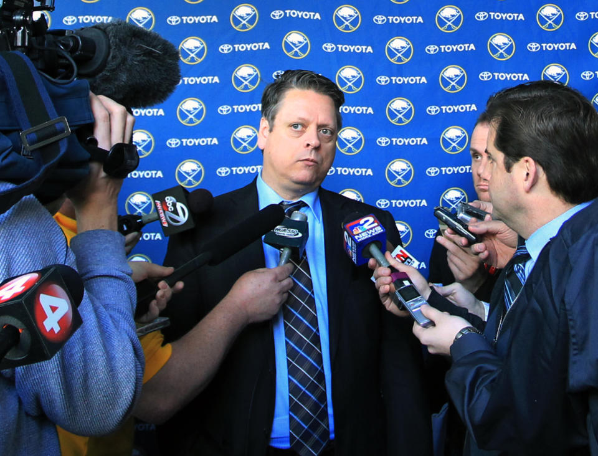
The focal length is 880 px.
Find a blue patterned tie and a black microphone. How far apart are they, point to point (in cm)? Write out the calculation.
Blue patterned tie: at (515, 275), depth ~ 144.3 cm
Black microphone: at (215, 251), depth ~ 138.9 cm
Gap in the image plane ~ 49.1 cm
Depth gap = 144.3 - 138.9 = 5.4 cm
Straight-line distance = sqrt(gap in the image plane**2 + depth gap**2) = sqrt(49.1**2 + 5.4**2) = 49.4 cm
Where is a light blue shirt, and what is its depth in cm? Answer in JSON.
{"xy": [320, 309], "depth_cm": 162.3}
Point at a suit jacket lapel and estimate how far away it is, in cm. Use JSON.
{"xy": [334, 265], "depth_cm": 165.5}
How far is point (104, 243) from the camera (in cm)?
111.7
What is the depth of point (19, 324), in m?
0.888
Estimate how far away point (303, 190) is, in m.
1.739
